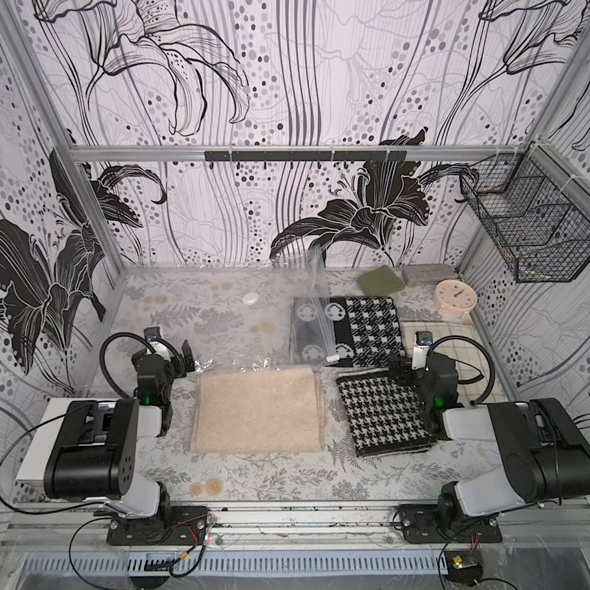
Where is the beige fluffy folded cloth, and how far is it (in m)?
(252, 410), 0.885 m
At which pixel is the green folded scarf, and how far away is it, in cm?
(380, 281), 115.1 cm
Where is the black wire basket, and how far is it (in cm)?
(536, 212), 92.4 cm
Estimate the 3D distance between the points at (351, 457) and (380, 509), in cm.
11.6
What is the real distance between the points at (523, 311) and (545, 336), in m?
0.097
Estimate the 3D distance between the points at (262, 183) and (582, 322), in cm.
84.9
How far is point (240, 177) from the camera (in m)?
1.014
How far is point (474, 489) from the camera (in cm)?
61.0
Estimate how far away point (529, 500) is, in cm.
45.4
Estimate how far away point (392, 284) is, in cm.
113.1
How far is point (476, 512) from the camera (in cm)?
61.1
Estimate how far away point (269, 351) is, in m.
1.026
